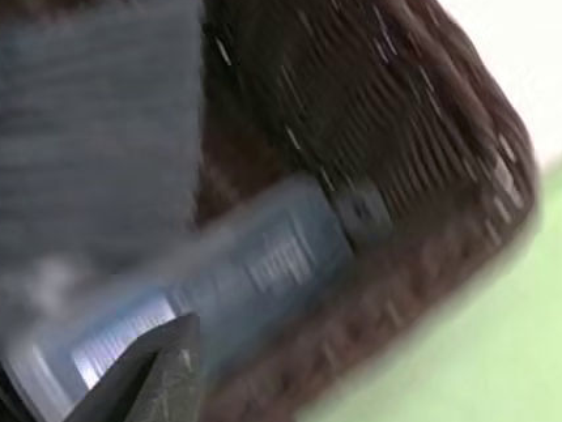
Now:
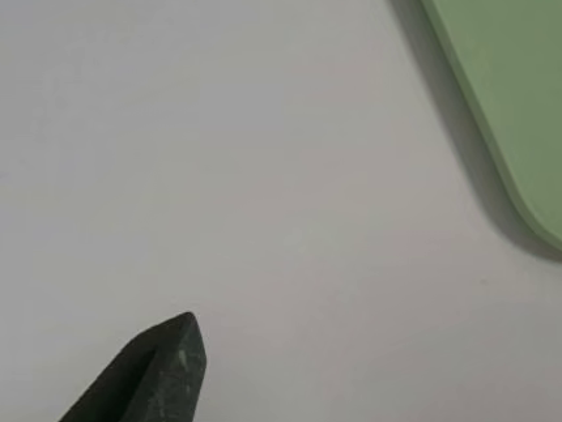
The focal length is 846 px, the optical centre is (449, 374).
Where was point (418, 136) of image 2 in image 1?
out of view
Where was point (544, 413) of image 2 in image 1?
out of view
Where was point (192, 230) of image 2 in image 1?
out of view
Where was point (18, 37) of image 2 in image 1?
out of view
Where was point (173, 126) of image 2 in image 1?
out of view
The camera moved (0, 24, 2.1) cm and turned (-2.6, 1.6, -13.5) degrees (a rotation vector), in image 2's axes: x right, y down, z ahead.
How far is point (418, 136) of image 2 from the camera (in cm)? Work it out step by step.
Same point in image 1: out of view, so can't triangulate
Depth by eye ≈ 28.0 cm
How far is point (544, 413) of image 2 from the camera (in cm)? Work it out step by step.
Same point in image 1: out of view, so can't triangulate
Depth by eye ≈ 27.9 cm
